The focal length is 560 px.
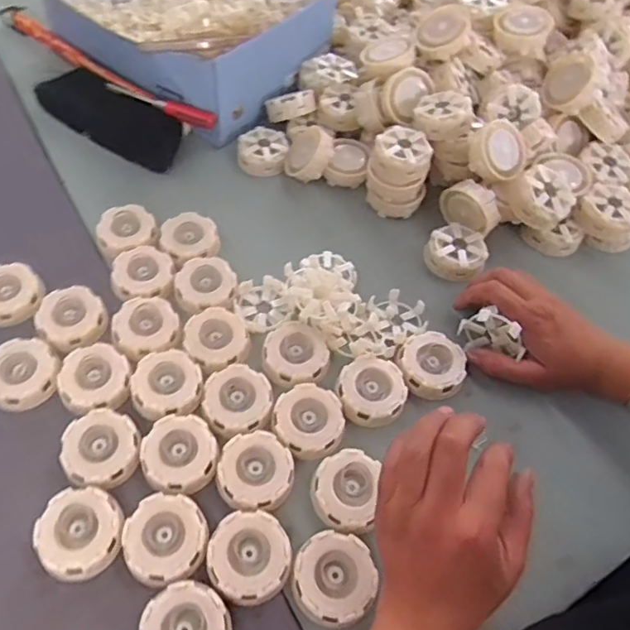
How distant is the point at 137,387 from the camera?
0.485 m

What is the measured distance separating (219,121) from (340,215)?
0.181m

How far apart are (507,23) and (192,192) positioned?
415mm

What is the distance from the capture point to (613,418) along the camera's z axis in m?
0.513

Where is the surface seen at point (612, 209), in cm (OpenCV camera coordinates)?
(30.6, -11.1, 60.2)

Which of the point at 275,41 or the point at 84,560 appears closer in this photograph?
the point at 84,560

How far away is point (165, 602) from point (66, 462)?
13.4 centimetres

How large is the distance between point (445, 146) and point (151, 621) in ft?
1.709

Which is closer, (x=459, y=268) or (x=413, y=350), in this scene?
(x=413, y=350)

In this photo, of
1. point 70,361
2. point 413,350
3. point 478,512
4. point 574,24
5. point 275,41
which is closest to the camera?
point 478,512

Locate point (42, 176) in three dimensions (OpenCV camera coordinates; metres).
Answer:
(-0.319, -0.162, 0.631)

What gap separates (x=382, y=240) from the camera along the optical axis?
2.097 feet

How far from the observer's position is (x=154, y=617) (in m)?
0.389

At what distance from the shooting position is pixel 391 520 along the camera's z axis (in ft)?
1.251

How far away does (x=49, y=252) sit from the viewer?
0.590 m

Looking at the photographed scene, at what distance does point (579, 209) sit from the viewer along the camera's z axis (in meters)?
0.615

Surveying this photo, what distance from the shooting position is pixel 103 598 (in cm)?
41.8

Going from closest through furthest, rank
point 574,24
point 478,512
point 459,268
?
point 478,512, point 459,268, point 574,24

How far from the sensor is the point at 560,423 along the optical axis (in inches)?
20.27

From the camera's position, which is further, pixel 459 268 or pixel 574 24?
pixel 574 24

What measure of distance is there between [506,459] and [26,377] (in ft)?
1.278

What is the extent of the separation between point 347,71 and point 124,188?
31.5cm

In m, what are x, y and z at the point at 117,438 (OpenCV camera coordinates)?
(-0.162, 0.101, 0.456)
